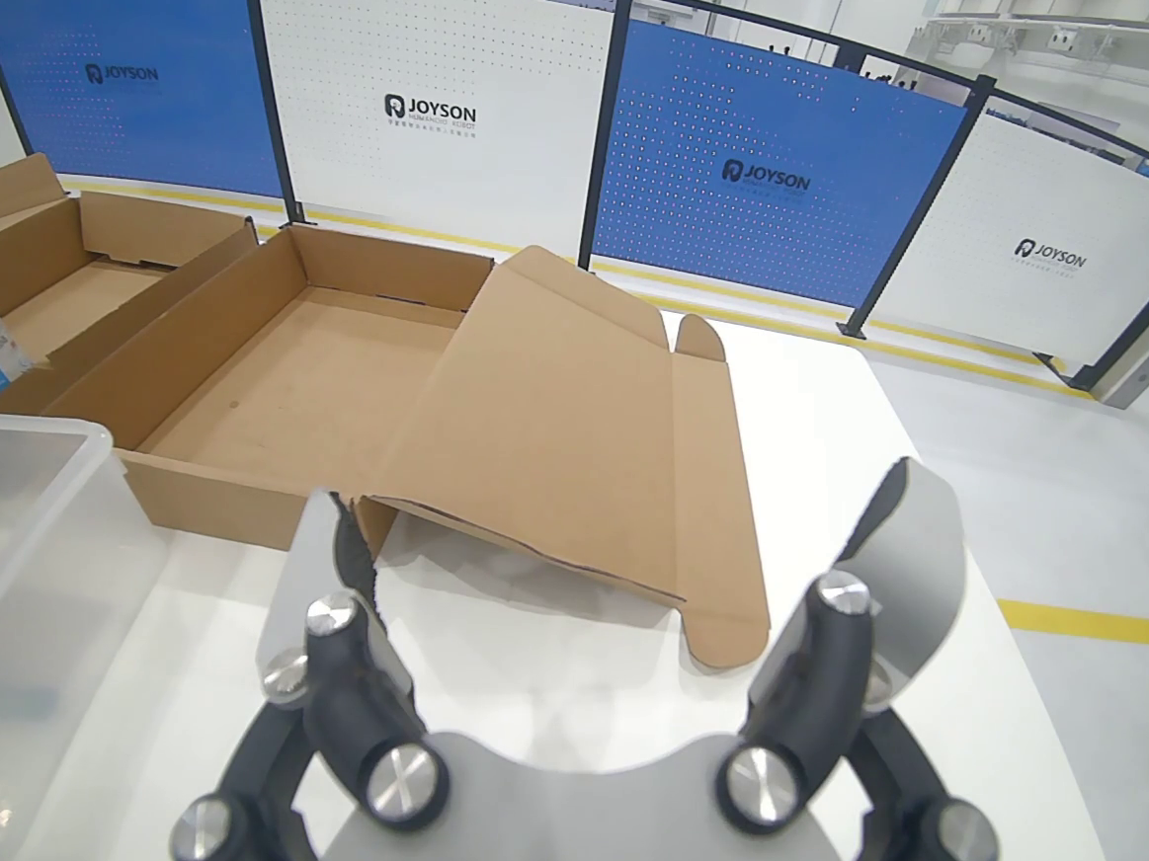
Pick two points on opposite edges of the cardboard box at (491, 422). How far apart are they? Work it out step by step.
True size ~ 48.0 cm
Endpoints: (141, 332), (746, 488)
Apparent size = sqrt((746 - 141)**2 + (488 - 332)**2) = 625 px
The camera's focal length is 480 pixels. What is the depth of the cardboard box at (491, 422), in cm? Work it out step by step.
Depth = focal length * true size / apparent size = 480 * 48.0 / 625 = 36.9 cm
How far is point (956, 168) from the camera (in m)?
1.930
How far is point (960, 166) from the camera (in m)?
1.924
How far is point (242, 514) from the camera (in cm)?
27.2
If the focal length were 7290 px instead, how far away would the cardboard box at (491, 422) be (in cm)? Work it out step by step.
Depth = focal length * true size / apparent size = 7290 * 48.0 / 625 = 559.9 cm
